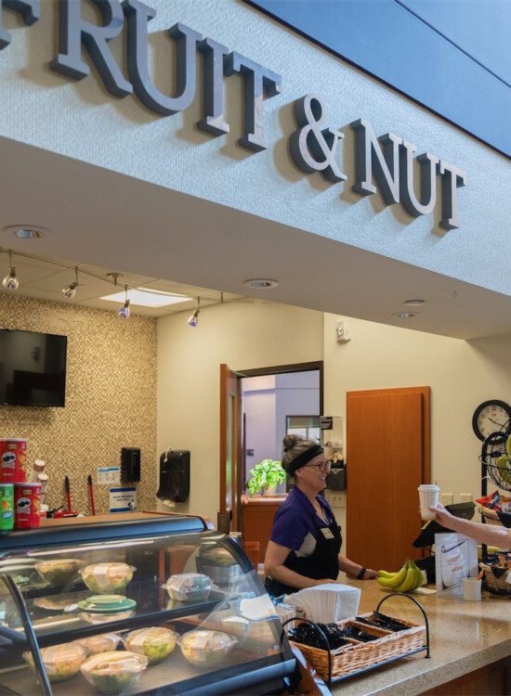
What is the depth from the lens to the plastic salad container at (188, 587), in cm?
230.1
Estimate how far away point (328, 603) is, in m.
2.604
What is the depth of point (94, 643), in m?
2.043
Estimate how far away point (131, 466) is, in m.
7.723
